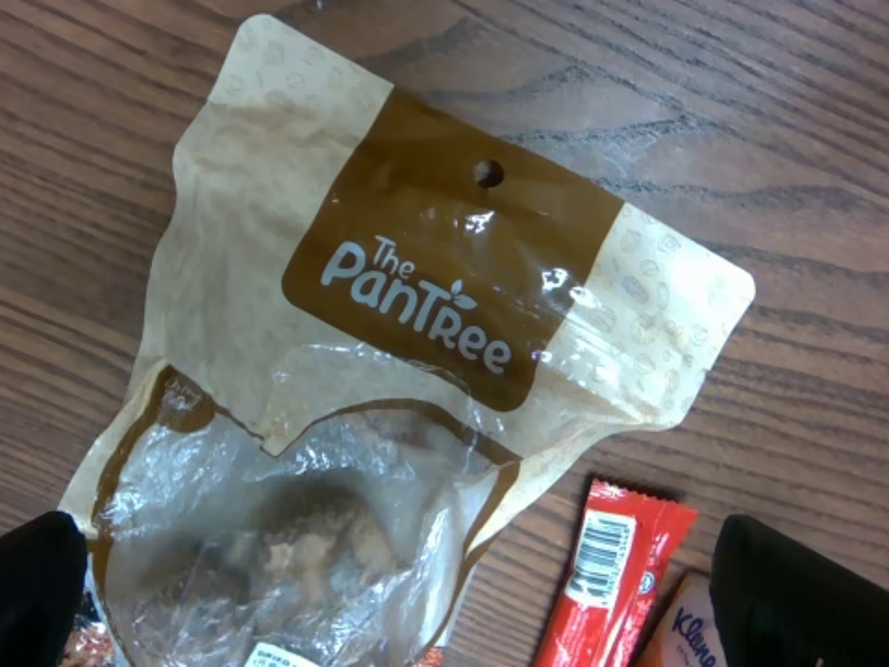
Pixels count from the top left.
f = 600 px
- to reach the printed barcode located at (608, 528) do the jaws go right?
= yes
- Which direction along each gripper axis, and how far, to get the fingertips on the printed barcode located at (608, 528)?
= right by 2.7 inches / down by 2.6 inches / forward by 2.8 inches
